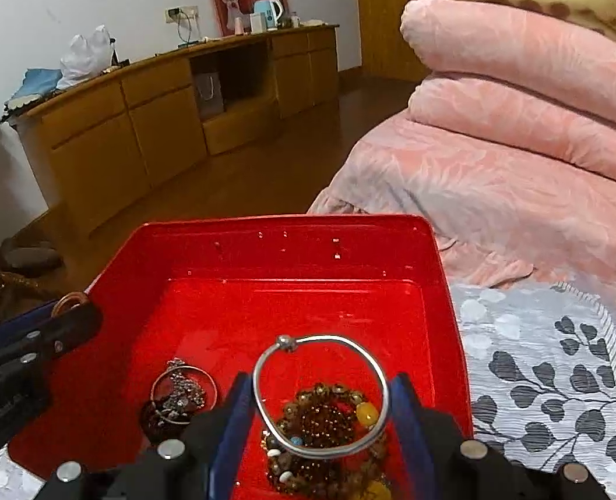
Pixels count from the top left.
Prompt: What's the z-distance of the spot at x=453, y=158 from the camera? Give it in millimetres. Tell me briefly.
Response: The range from the camera to the spot at x=453, y=158 is 626 millimetres.

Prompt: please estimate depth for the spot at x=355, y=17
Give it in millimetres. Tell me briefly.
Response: Relative to the camera, the spot at x=355, y=17 sits at a depth of 3181 millimetres.

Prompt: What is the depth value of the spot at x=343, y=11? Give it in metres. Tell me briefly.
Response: The range from the camera to the spot at x=343, y=11 is 2.996 metres.

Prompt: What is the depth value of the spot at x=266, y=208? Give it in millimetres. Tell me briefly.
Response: The estimated depth of the spot at x=266, y=208 from the camera is 1382 millimetres.

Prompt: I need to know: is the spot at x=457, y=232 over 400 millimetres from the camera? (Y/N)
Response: Y.

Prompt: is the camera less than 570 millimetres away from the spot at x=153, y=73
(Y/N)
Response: N.

